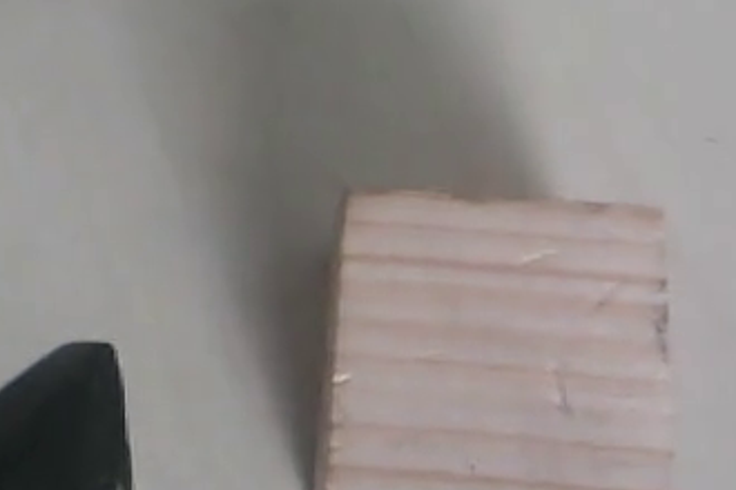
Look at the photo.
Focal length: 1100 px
lateral move to align with the small pale wood cube at pixel <500, 381> (centimeters) = right: 0.5
the small pale wood cube at pixel <500, 381> depth (from camera) (centimeters) = 15.9
